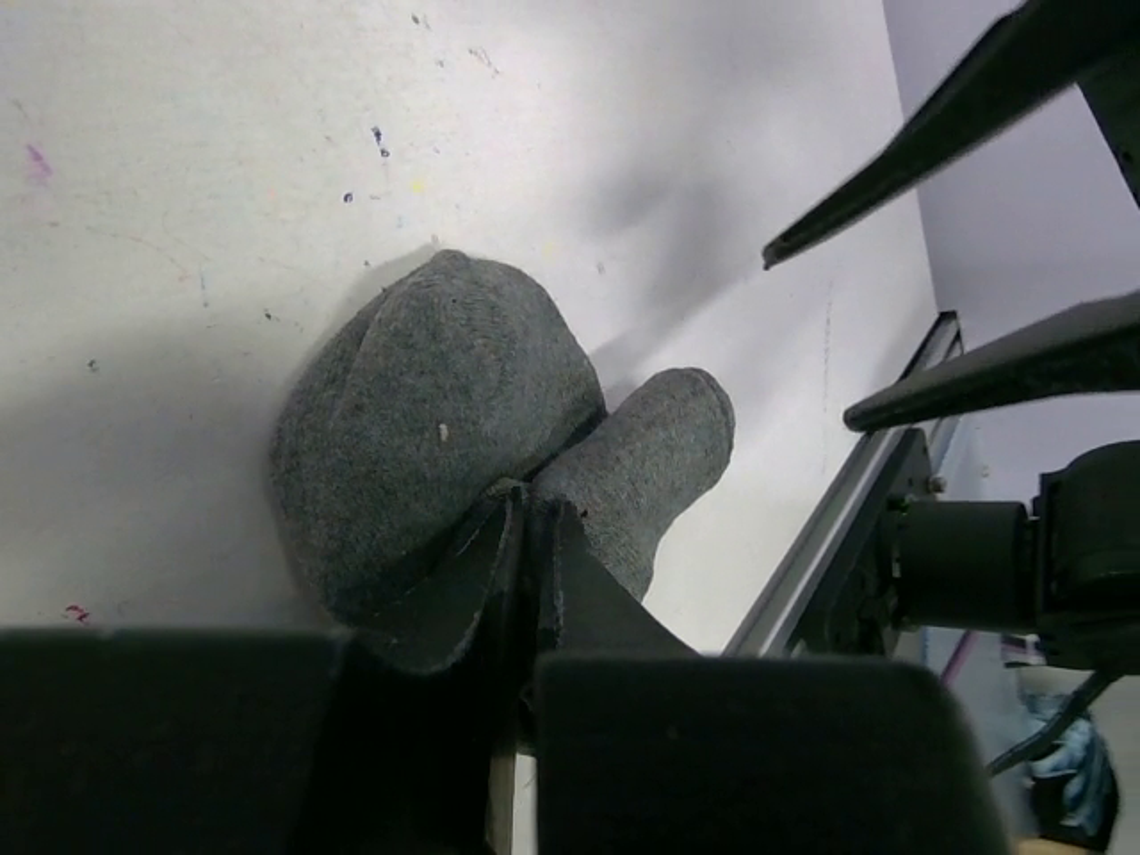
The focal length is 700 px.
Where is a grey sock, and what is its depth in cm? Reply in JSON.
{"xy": [456, 383], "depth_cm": 13.1}
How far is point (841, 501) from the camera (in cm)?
33.8
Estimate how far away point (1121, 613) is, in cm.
26.6
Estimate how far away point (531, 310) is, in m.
0.148
